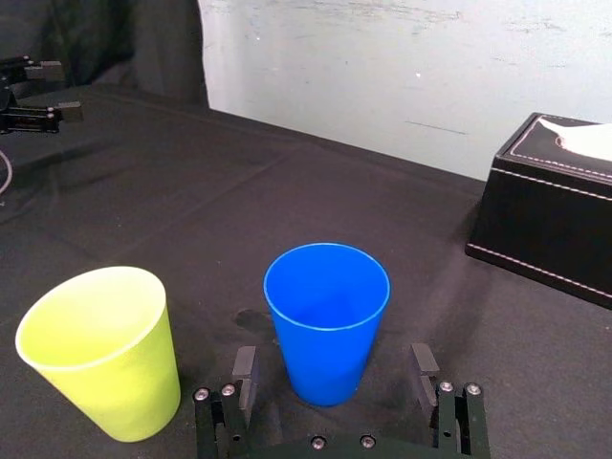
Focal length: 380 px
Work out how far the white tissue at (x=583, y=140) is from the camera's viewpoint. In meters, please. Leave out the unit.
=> 0.290
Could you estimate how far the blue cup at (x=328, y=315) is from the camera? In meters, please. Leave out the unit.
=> 0.241
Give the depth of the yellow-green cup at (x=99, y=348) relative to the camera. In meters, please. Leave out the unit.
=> 0.210
